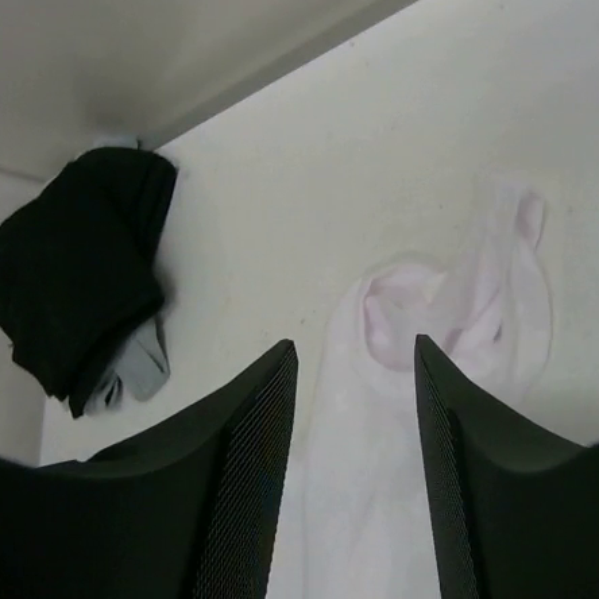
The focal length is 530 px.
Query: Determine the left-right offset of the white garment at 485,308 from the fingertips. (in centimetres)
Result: right 6.4
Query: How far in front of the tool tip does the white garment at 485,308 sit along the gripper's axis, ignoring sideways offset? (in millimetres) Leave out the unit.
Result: 83
